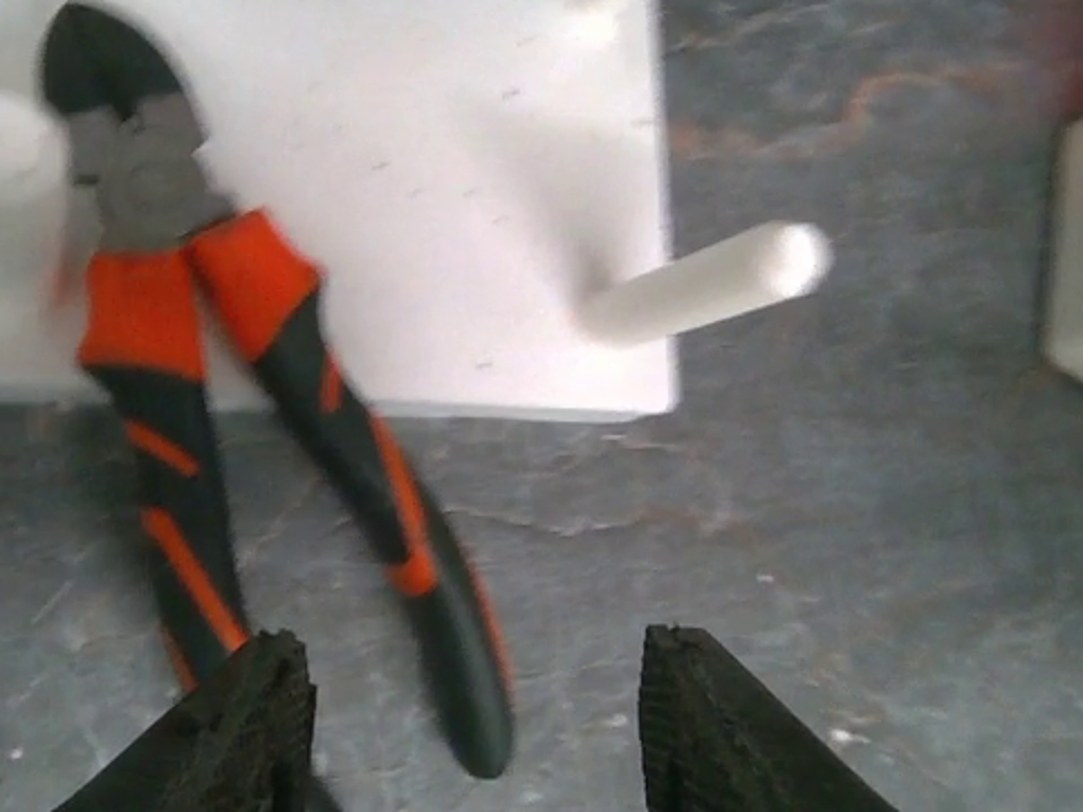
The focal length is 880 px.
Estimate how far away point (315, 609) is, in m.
0.18
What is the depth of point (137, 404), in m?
0.15
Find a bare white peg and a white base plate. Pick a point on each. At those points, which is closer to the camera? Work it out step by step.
Bare white peg: pixel (765, 265), depth ≈ 14.9 cm
White base plate: pixel (366, 28), depth ≈ 19.1 cm
Compare the depths: 14.9 < 19.1
Closer to the camera: bare white peg
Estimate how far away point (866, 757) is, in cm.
23.4
